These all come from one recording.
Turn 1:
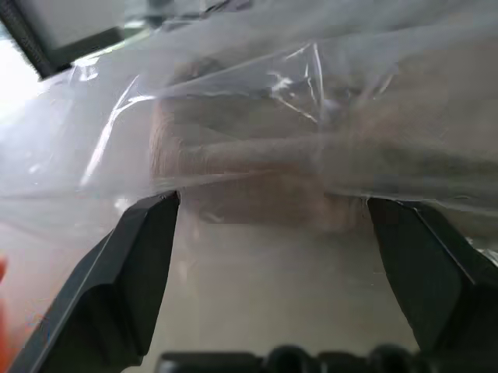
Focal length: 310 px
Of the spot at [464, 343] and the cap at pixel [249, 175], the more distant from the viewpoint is the cap at pixel [249, 175].
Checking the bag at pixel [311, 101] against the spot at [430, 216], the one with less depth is the spot at [430, 216].
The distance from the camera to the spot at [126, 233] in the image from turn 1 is 7 cm.
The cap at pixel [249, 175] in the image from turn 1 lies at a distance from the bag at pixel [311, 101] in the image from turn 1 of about 3 cm.
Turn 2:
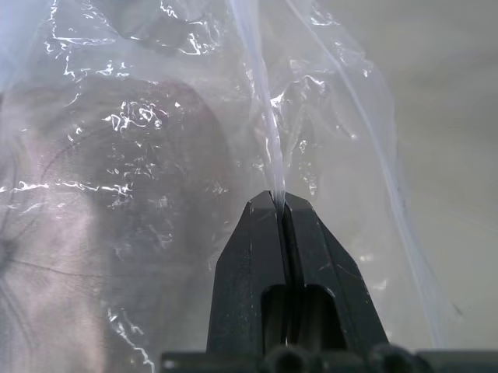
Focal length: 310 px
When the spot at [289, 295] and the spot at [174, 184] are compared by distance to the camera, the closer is the spot at [289, 295].
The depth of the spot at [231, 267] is 7 cm.
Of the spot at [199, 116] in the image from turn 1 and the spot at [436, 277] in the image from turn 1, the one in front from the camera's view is the spot at [436, 277] in the image from turn 1.
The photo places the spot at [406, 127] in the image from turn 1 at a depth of 9 cm.
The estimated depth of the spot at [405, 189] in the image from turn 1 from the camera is 9 cm.
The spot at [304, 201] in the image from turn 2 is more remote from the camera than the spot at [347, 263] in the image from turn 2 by 2 cm.
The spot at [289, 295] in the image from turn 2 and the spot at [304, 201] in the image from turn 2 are 3 cm apart.
